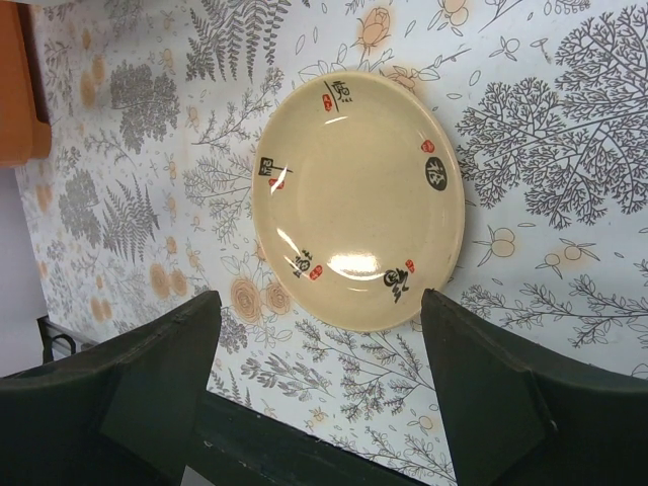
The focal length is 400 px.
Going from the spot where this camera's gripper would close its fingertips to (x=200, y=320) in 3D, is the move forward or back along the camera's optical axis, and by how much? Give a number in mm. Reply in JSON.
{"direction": "back", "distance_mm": 25}

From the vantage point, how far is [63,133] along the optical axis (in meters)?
0.526

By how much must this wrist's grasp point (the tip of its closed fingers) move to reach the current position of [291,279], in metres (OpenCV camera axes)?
(-0.022, 0.003, 0.128)

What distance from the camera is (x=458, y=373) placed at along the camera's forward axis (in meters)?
0.108

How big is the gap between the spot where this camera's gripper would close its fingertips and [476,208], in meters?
0.102

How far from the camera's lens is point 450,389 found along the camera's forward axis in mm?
115

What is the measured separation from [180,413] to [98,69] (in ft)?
1.472

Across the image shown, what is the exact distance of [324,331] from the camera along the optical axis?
0.942 feet

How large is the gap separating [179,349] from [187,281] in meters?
0.305

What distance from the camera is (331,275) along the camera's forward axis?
0.266 meters

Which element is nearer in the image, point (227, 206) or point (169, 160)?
point (227, 206)

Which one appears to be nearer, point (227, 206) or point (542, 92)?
point (542, 92)

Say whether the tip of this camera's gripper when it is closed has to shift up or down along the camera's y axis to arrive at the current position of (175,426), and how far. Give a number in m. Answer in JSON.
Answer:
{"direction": "down", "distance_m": 0.028}

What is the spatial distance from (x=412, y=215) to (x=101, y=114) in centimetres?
39.6

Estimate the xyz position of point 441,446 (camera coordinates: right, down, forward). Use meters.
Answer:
(0.072, 0.122, 0.243)

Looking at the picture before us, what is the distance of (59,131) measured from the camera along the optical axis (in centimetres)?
53.5

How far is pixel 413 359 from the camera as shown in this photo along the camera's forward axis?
244 mm

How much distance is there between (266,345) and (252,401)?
69 millimetres

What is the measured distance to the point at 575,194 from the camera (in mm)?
172

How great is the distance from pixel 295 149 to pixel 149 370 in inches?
7.85

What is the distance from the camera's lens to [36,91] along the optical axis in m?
0.556

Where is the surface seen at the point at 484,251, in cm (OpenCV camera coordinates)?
(8.2, 0.2, 20.3)

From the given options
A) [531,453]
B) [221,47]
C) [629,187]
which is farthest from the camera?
[221,47]

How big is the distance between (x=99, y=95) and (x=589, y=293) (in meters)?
0.489

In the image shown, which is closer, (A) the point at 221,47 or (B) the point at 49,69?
(A) the point at 221,47

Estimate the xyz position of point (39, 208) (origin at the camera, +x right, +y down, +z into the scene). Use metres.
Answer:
(-0.473, -0.065, 0.654)

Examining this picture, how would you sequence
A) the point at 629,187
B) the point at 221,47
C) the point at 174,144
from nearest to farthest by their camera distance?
the point at 629,187 → the point at 221,47 → the point at 174,144
